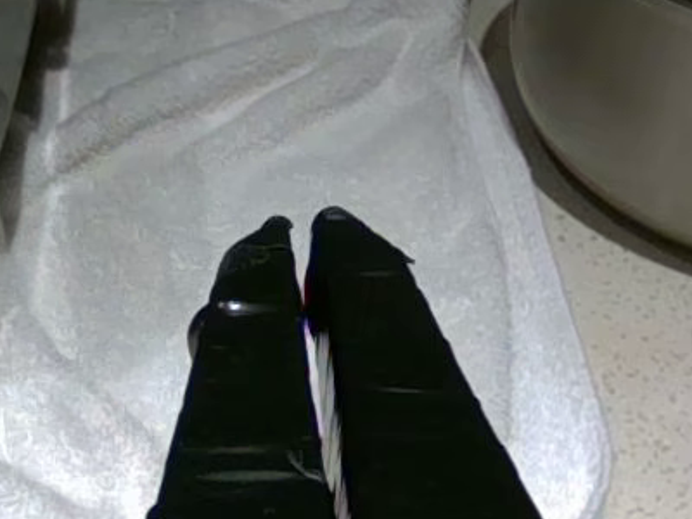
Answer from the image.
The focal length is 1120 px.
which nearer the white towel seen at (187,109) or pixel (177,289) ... pixel (177,289)
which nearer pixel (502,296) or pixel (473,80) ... pixel (502,296)
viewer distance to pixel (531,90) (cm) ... 50
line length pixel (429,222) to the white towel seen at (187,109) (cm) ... 12
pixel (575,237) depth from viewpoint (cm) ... 48
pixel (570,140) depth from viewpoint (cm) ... 48
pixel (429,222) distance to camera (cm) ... 47
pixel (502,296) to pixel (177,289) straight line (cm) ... 13
